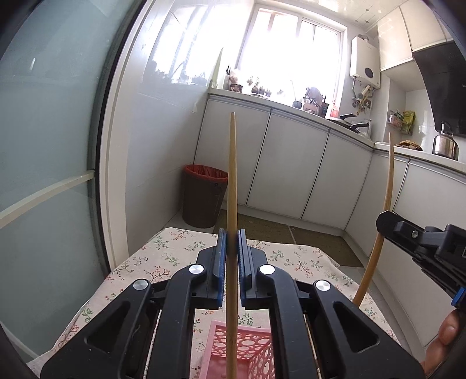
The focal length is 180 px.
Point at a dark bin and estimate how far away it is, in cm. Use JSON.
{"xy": [206, 183], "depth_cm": 86.8}
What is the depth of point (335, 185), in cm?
108.6
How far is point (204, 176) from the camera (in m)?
0.852
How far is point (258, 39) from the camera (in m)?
1.383
